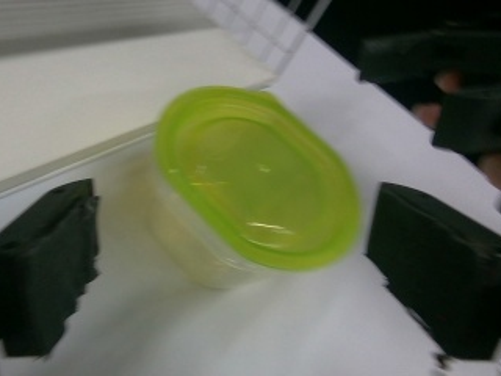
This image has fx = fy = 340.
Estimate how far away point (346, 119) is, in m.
0.359
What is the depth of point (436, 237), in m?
0.072
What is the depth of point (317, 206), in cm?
16.0
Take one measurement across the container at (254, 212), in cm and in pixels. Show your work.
Real size ≈ 10.6 cm
Edge pixels: (155, 200), (340, 160)
Size in pixels = √((340 − 155)² + (200 − 160)²) = 189 px
